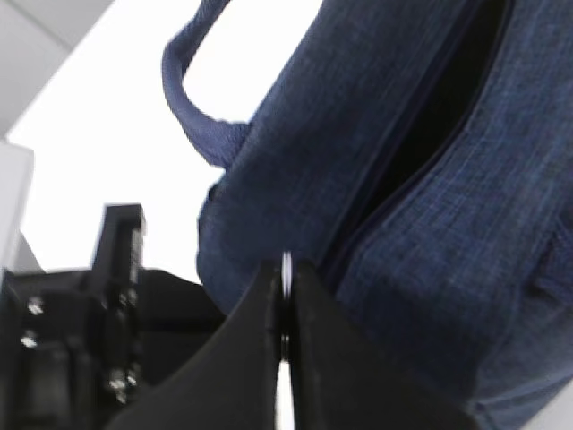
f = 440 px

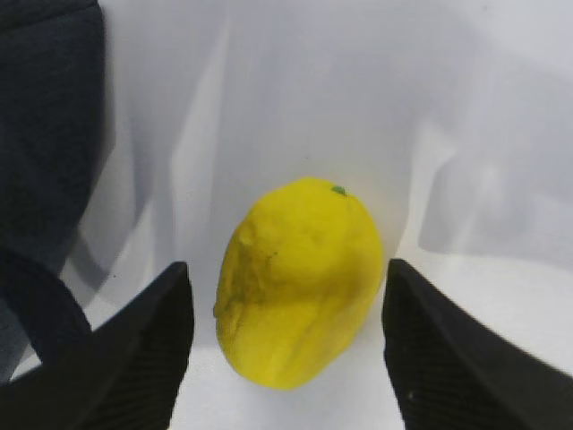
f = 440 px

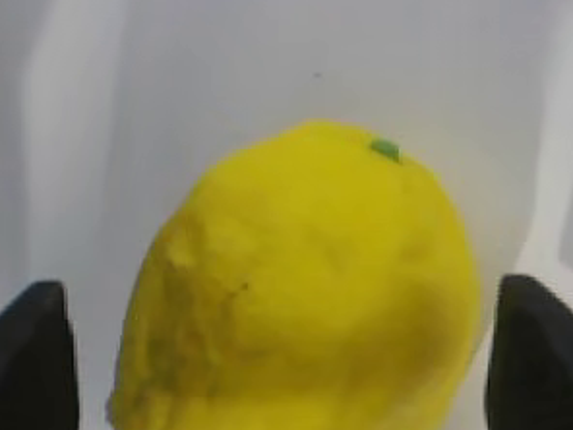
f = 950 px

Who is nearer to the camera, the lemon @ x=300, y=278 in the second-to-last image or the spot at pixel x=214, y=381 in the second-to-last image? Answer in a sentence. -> The closer one is the lemon @ x=300, y=278 in the second-to-last image.
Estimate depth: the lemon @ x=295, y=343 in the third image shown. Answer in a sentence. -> The depth is 125mm.
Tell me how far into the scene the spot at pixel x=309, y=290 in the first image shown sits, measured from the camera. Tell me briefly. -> Maybe 98mm.
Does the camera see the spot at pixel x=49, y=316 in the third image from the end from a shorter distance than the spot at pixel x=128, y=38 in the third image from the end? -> yes
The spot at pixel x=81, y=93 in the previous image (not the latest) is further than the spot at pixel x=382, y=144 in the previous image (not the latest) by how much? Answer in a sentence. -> It's 45mm farther away.
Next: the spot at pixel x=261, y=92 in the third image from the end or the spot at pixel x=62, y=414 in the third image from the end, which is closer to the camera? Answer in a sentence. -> The spot at pixel x=62, y=414 in the third image from the end is in front.
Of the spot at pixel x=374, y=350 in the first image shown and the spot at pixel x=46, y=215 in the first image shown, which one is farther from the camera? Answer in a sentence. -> The farther one is the spot at pixel x=46, y=215 in the first image shown.
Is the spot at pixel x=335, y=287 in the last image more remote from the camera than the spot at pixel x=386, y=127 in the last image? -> no
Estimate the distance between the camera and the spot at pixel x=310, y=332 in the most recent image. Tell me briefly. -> Roughly 125mm from the viewpoint.
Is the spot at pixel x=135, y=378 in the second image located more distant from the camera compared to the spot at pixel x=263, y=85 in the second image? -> no
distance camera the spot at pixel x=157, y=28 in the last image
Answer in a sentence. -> It's 178mm away.
